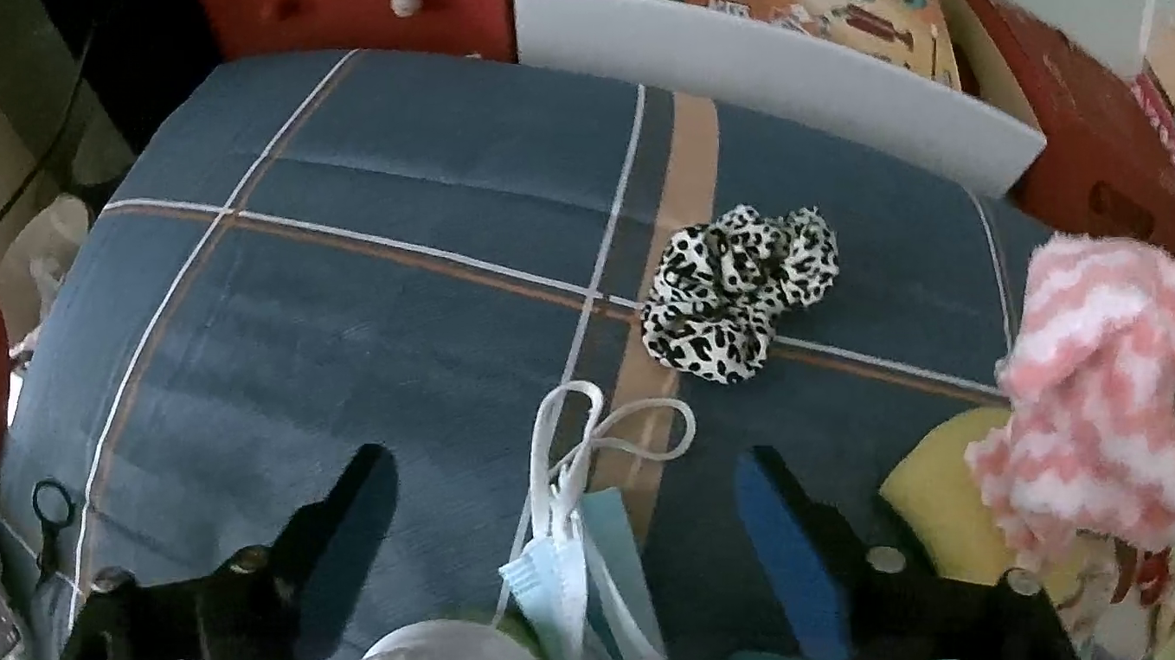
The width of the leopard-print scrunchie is 2.2 in.
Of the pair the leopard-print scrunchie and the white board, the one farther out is the white board.
